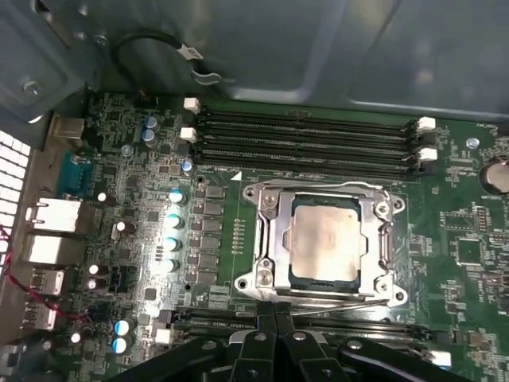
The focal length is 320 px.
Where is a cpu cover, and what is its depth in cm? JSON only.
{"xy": [272, 231], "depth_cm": 18.9}
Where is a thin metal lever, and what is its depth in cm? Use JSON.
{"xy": [361, 304], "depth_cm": 18.4}
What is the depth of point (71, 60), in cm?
14.9
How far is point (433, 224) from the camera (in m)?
0.198
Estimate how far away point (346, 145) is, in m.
0.206
